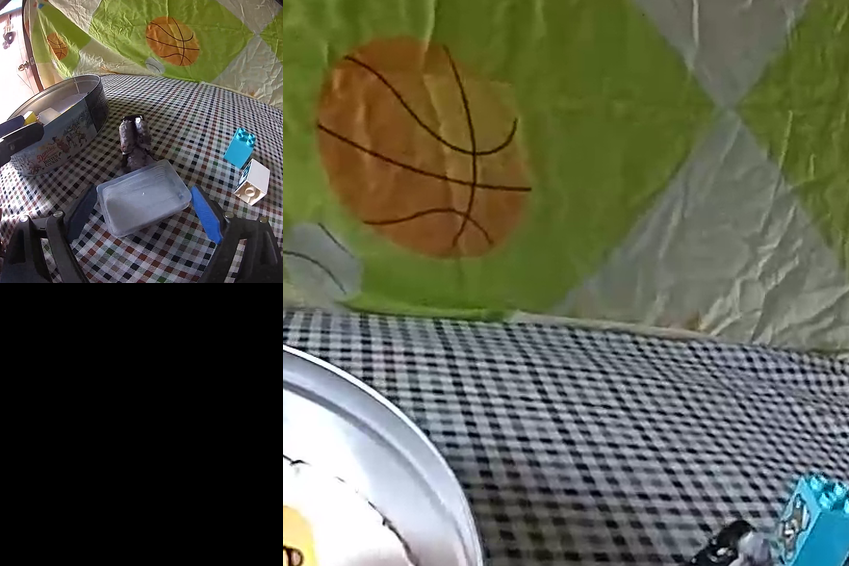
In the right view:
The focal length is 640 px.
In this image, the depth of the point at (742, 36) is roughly 50.3 cm.
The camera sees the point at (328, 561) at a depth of 19.5 cm.
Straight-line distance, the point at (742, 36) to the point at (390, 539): 48.0 cm.
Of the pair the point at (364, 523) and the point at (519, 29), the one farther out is the point at (519, 29).
